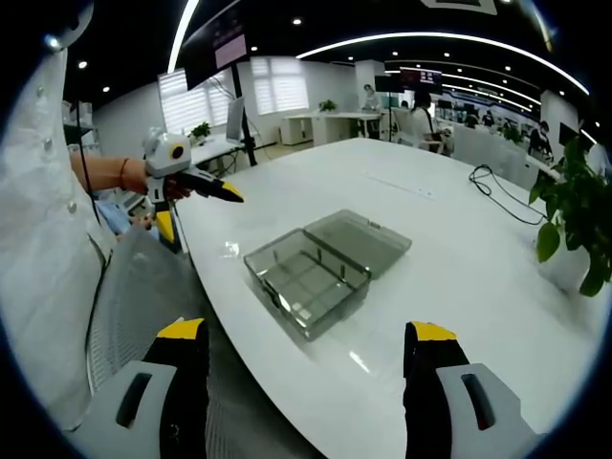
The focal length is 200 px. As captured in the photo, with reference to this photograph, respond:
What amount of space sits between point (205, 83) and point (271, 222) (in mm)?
5306

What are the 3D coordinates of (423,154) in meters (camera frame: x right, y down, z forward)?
(0.611, -0.415, 0.873)

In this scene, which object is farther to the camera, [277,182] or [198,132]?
[198,132]

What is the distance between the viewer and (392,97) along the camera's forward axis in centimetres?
282.3

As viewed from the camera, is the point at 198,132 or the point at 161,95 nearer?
the point at 198,132

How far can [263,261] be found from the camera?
13.02 inches

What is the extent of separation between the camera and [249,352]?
0.22 metres

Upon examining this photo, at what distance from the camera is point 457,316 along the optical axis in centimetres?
21.4

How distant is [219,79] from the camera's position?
355.0 centimetres

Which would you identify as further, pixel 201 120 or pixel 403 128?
pixel 201 120

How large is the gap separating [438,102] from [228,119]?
6919 mm

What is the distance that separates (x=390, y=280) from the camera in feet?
0.96

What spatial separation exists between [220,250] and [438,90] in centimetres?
290.3

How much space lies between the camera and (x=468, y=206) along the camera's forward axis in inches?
17.41

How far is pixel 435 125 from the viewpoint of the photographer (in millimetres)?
1540

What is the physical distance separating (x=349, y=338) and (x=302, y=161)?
79.3 cm

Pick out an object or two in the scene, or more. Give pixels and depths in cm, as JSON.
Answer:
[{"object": "box", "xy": [316, 267], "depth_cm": 33.8}]

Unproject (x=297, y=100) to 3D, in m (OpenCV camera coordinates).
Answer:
(-0.246, -3.777, 4.856)
